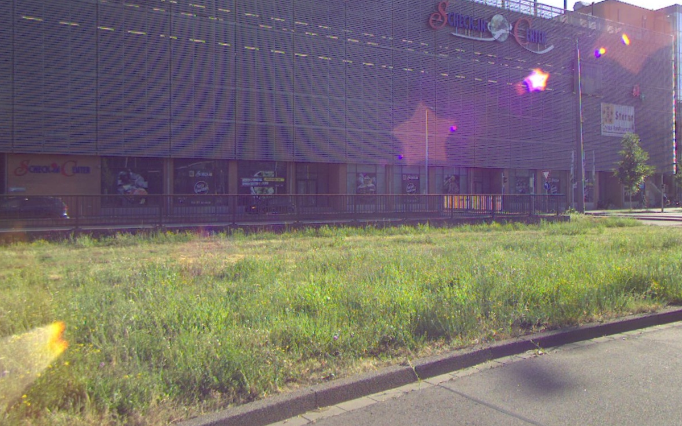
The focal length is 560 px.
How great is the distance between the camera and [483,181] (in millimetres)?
64647

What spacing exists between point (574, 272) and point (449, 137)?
167ft

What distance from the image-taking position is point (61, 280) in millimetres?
8734

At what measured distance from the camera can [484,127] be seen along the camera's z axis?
61.6 m

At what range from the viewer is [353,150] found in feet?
172

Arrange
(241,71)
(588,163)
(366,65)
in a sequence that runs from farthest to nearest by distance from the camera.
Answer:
1. (588,163)
2. (366,65)
3. (241,71)

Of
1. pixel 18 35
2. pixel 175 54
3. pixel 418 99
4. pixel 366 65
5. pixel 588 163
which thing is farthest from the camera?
pixel 588 163

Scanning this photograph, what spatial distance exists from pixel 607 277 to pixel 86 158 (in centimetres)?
4048

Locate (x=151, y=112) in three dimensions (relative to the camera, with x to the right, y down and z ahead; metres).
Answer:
(-14.88, -7.58, 43.55)

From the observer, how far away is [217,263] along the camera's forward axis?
10.00m

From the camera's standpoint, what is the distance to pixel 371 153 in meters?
53.4

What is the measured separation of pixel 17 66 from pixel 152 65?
9.14 m

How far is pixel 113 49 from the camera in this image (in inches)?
1631

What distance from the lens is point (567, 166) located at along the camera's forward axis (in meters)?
65.3

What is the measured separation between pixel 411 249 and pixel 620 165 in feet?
185

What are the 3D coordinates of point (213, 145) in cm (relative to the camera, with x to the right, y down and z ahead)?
(-1054, -534, 4616)

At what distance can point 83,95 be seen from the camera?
41.0 m

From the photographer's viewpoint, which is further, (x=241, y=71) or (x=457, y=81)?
(x=457, y=81)

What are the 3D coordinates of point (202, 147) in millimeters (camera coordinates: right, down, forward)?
(-11193, -5132, 45193)

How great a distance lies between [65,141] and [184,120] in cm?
883

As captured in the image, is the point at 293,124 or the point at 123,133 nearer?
the point at 123,133

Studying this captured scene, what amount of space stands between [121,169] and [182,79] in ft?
27.5

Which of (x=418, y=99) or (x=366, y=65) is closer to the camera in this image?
(x=366, y=65)
